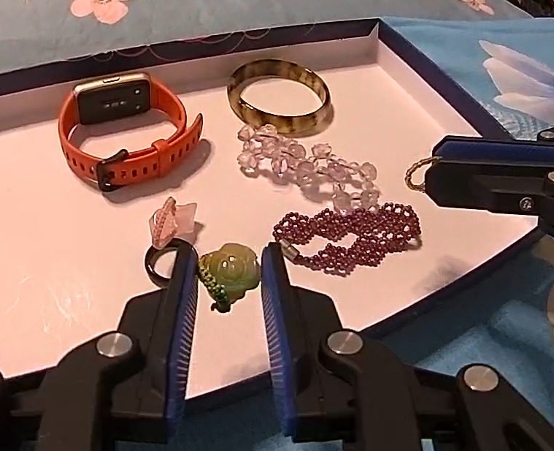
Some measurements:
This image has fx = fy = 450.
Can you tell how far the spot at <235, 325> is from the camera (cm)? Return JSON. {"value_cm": 17.3}
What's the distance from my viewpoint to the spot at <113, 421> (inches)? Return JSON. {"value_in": 2.8}
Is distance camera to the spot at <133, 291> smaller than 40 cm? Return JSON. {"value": true}
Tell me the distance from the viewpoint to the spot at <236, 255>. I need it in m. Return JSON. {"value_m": 0.126}
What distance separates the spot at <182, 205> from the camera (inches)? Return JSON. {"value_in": 7.8}
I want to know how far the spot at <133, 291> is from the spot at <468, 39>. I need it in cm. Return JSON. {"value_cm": 35.3}
